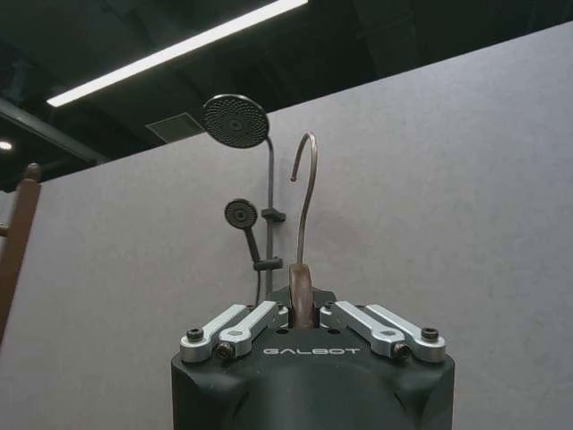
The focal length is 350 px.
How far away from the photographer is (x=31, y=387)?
5.388 feet

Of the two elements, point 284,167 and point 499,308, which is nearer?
point 499,308

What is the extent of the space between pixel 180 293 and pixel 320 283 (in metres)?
0.611

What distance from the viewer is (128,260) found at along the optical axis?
5.396ft

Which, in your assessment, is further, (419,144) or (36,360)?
(36,360)

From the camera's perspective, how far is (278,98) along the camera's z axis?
12.935ft

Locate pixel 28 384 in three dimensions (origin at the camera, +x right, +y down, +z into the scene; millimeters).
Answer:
(-1211, 798, 1656)

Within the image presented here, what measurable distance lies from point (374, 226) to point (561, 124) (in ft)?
2.078

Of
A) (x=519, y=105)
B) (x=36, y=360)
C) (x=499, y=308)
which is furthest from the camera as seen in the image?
(x=36, y=360)

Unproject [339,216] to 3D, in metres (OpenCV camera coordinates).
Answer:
(0.207, -0.004, 1.263)

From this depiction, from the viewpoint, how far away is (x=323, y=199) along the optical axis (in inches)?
51.65

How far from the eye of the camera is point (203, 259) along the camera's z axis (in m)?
1.455

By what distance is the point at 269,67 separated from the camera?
3.448 metres

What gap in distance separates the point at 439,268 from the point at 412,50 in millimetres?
2617

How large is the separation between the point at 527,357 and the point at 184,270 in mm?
1206

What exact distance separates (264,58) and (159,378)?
293.9 cm

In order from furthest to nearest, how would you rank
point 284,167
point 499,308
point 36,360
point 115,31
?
point 115,31 > point 36,360 > point 284,167 > point 499,308

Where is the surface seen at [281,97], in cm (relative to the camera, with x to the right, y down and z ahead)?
(-0.8, -135.3, 392.9)

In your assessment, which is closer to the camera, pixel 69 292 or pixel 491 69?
pixel 491 69

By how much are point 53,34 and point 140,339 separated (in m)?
2.816

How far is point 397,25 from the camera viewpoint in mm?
2813

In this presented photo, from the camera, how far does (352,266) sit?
118.3cm

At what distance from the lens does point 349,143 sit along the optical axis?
4.406 ft
